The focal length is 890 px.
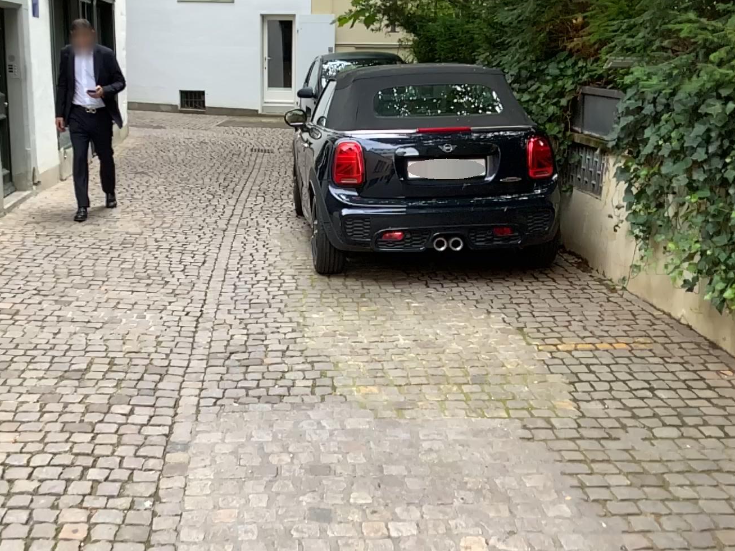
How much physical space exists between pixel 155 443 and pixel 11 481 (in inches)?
23.1

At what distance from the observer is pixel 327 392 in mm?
4121

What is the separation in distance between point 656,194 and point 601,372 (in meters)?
1.01

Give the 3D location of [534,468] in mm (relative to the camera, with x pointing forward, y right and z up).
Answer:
(3412, 620, -722)

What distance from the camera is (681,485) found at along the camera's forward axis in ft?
10.9

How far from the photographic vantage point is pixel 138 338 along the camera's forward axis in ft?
15.8

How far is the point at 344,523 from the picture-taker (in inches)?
117

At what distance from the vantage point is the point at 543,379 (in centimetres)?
434

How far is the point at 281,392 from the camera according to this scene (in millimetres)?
4104

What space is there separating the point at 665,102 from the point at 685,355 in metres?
1.30

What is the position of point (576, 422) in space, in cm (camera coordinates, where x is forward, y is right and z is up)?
(386, 87, -62)

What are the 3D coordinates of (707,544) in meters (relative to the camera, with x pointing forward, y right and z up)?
(2.93, 1.07, -0.85)

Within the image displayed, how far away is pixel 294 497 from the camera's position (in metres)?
3.13

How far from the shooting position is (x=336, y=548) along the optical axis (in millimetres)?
2811

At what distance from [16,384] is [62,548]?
1513 mm

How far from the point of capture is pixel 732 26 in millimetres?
4062
